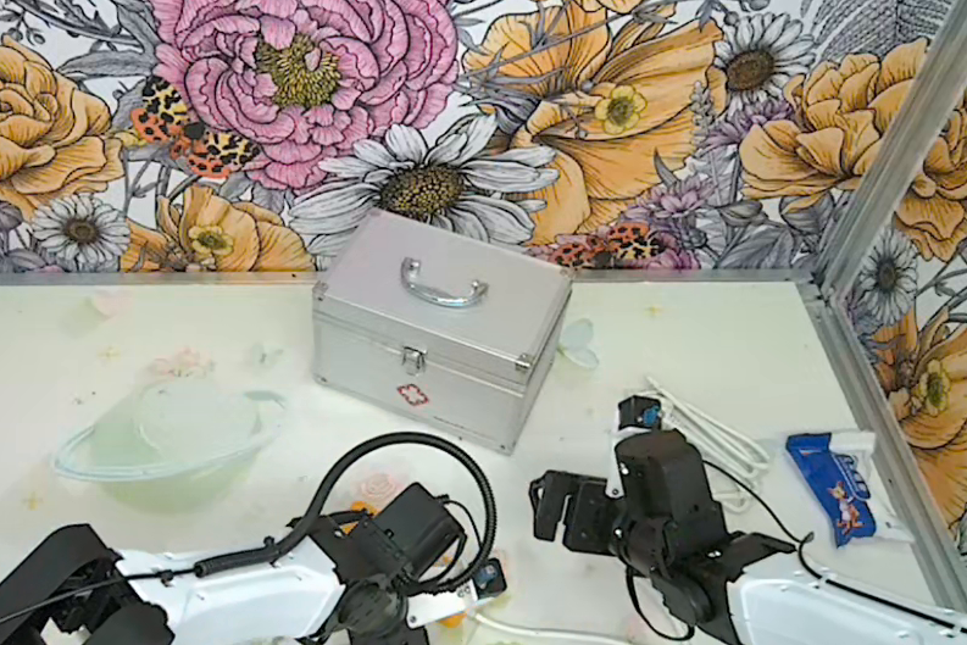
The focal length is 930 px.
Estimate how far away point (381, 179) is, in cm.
115.4
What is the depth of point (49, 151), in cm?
112.5
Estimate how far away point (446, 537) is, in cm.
74.8
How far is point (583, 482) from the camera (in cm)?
83.1
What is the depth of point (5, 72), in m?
1.039
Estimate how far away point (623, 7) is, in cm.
98.6
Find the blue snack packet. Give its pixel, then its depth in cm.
(839, 483), 100.0 cm
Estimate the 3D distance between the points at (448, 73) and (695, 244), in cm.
44.1
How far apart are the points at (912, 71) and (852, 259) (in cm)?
26.8
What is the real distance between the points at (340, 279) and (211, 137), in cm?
25.1
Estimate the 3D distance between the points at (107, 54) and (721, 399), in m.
0.814
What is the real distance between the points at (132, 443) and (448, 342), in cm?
39.4
